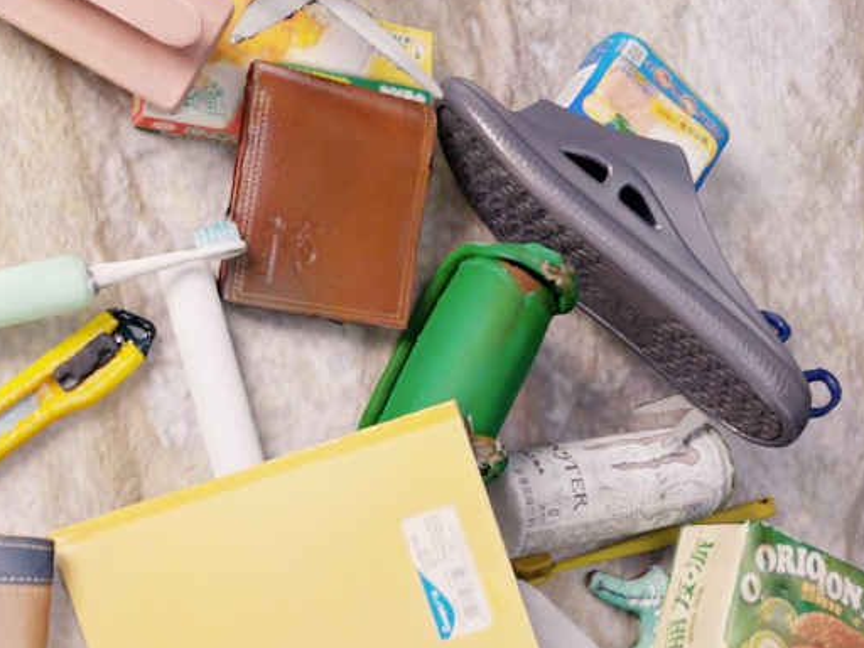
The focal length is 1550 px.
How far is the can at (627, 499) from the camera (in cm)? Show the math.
Edge pixels: (494, 512), (733, 467)
True size across the line of sight ≈ 13.7 cm
Size in pixels = sqrt((733 - 494)^2 + (512 - 467)^2) = 243 px
Depth = focal length * true size / size in pixels = 1550 * 13.7 / 243 = 87.4 cm
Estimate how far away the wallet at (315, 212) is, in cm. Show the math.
Edge pixels: (342, 82), (308, 316)
True size across the line of sight ≈ 12.2 cm
Size in pixels = sqrt((342 - 308)^2 + (316 - 82)^2) = 236 px
Depth = focal length * true size / size in pixels = 1550 * 12.2 / 236 = 80.1 cm
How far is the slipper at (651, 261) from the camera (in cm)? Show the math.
Edge pixels: (441, 85), (813, 400)
True size across the line of sight ≈ 26.6 cm
Size in pixels = sqrt((813 - 441)^2 + (400 - 85)^2) = 487 px
Depth = focal length * true size / size in pixels = 1550 * 26.6 / 487 = 84.7 cm
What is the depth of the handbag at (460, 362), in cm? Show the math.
Edge pixels: (570, 270), (481, 474)
True size across the line of sight ≈ 11.6 cm
Size in pixels = sqrt((570 - 481)^2 + (474 - 270)^2) = 223 px
Depth = focal length * true size / size in pixels = 1550 * 11.6 / 223 = 80.6 cm
